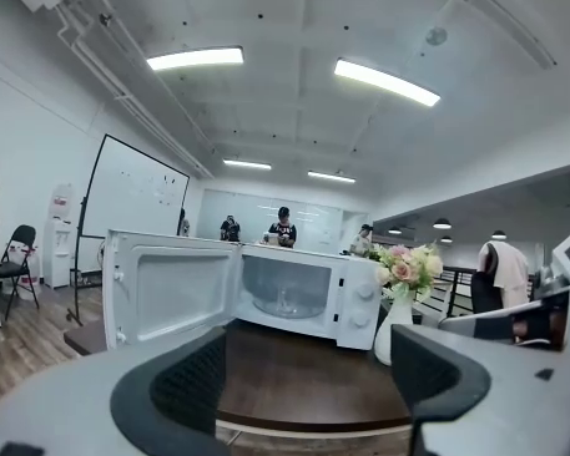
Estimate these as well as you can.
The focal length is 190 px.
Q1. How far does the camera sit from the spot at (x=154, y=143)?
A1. It's roughly 3.43 m from the lens.

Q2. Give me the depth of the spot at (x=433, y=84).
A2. I'd estimate 1.93 m.

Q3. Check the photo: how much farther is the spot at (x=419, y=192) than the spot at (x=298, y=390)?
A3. The gap is 3.21 m.

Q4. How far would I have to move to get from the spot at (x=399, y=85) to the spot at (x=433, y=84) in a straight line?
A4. approx 1.30 m

